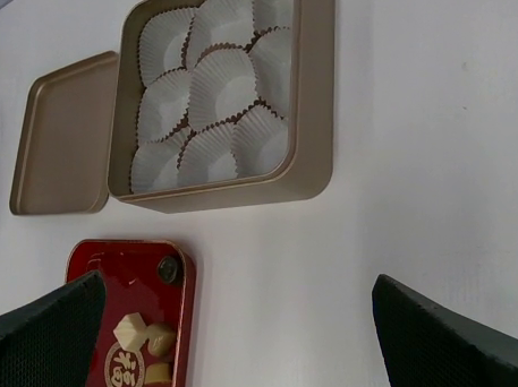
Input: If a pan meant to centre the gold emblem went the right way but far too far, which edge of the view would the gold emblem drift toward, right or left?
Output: Right
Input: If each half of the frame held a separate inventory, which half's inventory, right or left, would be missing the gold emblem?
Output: Right
